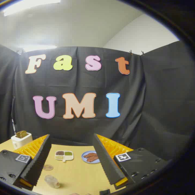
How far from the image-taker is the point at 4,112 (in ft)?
1.997

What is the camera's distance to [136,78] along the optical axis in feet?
3.376

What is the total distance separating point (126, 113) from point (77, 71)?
0.764m

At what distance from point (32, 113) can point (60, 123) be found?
38.4cm

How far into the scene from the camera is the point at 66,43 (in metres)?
1.003

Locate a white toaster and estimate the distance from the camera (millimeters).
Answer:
(21, 139), 448 millimeters

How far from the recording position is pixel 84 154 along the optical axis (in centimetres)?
62.4

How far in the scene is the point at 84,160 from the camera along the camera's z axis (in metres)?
0.534

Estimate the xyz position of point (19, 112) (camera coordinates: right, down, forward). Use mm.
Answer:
(-968, 215, 796)

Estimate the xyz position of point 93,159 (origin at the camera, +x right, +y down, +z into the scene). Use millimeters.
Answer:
(7, 572, 562)

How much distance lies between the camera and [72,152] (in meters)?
0.659

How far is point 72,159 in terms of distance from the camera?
53.5 centimetres

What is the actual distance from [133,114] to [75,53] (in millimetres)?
1086

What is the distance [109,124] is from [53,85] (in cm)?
79.3

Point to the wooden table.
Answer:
(74,173)

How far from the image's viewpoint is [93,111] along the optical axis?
0.934 metres

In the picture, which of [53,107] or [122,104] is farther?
[122,104]

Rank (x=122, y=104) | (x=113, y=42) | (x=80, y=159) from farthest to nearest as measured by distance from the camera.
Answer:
(x=113, y=42) > (x=122, y=104) > (x=80, y=159)

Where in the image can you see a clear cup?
(52,181)

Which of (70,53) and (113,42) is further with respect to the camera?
(113,42)

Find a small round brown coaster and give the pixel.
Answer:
(48, 167)
